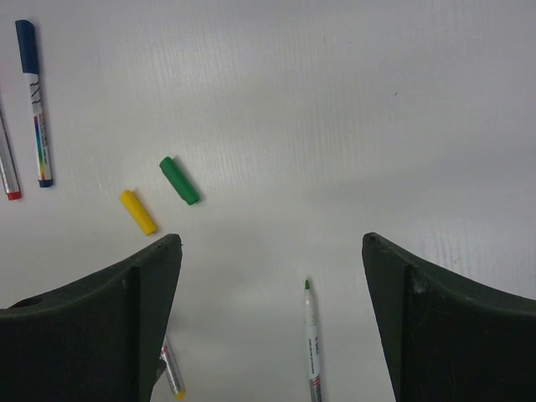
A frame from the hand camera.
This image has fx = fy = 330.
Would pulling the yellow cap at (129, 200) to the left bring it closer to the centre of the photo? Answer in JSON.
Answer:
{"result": "no"}
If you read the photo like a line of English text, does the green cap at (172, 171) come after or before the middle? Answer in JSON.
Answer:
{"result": "before"}
